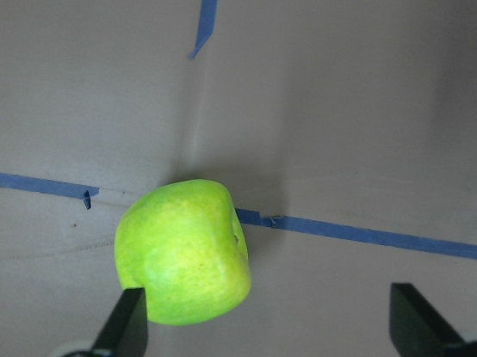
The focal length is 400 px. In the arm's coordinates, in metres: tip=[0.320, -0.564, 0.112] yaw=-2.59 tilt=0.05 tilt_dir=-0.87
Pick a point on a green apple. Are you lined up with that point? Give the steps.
Green apple: at (181, 249)
Going straight down, the gripper lands at: (255, 224)
Offset right in the picture ≈ -0.041 m
Offset up in the picture ≈ 0.004 m
Picture right, in the arm's axes = (cos(yaw), sin(yaw)) = (cos(-2.59), sin(-2.59)) = (-0.852, -0.524)
Picture up, in the arm's axes = (-sin(yaw), cos(yaw)) = (0.524, -0.852)
Move = offset right × picture right + offset up × picture up = -0.041 × (-0.852, -0.524) + 0.004 × (0.524, -0.852) = (0.037, 0.018) m
New position = tip + move = (0.320, -0.564) + (0.037, 0.018) = (0.357, -0.546) m
Length of the move = √(0.037² + 0.018²) = 0.041 m
Lined up (within 0.02 m)? 0.041 ≥ 0.02, so no
